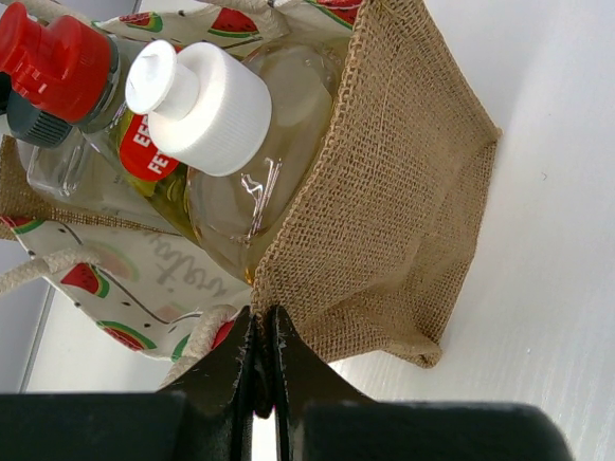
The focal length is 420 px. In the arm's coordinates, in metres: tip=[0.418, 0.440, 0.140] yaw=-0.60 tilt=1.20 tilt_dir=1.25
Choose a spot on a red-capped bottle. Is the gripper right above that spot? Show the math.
Red-capped bottle: pixel (50, 62)
Spot straight below the gripper: (385, 332)
Error right in the image ≈ -0.022 m
Error up in the image ≈ 0.065 m
Image right, in the arm's axes = (cos(yaw), sin(yaw)) = (cos(-0.60), sin(-0.60)) = (0.825, -0.565)
Image up, in the arm's axes = (-sin(yaw), cos(yaw)) = (0.565, 0.825)
Move = error right · image right + error up · image up = -0.022 · (0.825, -0.565) + 0.065 · (0.565, 0.825) = (0.019, 0.066) m
Target = tip + move = (0.418, 0.440) + (0.019, 0.066) = (0.437, 0.506) m
Length of the move = √(0.019² + 0.066²) = 0.069 m
Lined up (within 0.02 m)? 0.069 ≥ 0.02, so no
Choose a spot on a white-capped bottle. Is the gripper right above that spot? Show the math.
White-capped bottle: pixel (203, 100)
Spot straight below the gripper: (385, 332)
Error right in the image ≈ 0.026 m (measured in the arm's xy plane; from this camera angle, the point appears left of the landing spot)
Error up in the image ≈ 0.042 m
Image right, in the arm's axes = (cos(yaw), sin(yaw)) = (cos(-0.60), sin(-0.60)) = (0.825, -0.565)
Image up, in the arm's axes = (-sin(yaw), cos(yaw)) = (0.565, 0.825)
Move = error right · image right + error up · image up = 0.026 · (0.825, -0.565) + 0.042 · (0.565, 0.825) = (0.045, 0.020) m
Target = tip + move = (0.418, 0.440) + (0.045, 0.020) = (0.463, 0.460) m
Length of the move = √(0.045² + 0.020²) = 0.049 m
Lined up (within 0.02 m)? 0.049 ≥ 0.02, so no
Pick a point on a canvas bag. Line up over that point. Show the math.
Canvas bag: pixel (403, 189)
Spot straight below the gripper: (385, 332)
Error right in the image ≈ 0.049 m
Error up in the image ≈ 0.041 m
Image right, in the arm's axes = (cos(yaw), sin(yaw)) = (cos(-0.60), sin(-0.60)) = (0.825, -0.565)
Image up, in the arm's axes = (-sin(yaw), cos(yaw)) = (0.565, 0.825)
Move = error right · image right + error up · image up = 0.049 · (0.825, -0.565) + 0.041 · (0.565, 0.825) = (0.064, 0.006) m
Target = tip + move = (0.418, 0.440) + (0.064, 0.006) = (0.482, 0.446) m
Length of the move = √(0.064² + 0.006²) = 0.064 m
Lined up before moving (within 0.02 m)? 0.064 ≥ 0.02, so no
